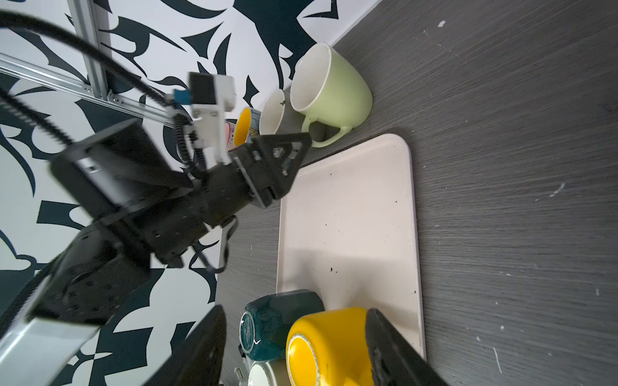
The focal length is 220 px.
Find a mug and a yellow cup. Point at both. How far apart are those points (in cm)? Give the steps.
Mug: pixel (329, 91), depth ≈ 26.9 cm
Yellow cup: pixel (327, 353), depth ≈ 20.4 cm
Difference across the image ≈ 25.9 cm
Depth difference = 26.9 - 20.4 = 6.5 cm
Distance = √(difference across the image² + depth difference²) = √(25.9² + 6.5²) = 26.7 cm
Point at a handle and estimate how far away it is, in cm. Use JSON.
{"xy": [310, 119], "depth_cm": 29.5}
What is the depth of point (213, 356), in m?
0.085
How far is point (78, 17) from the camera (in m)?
0.403
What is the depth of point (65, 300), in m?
0.188
